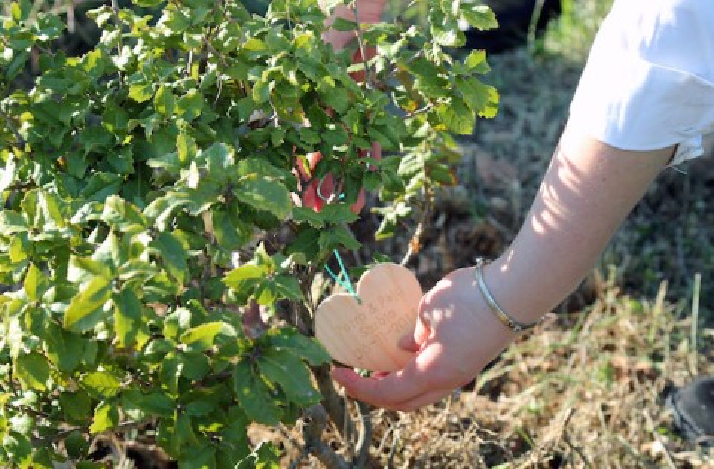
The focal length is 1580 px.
From the image, the width of the wooden heart is estimated at 0.1 m.
The wooden heart sits 1.2 m from the camera.
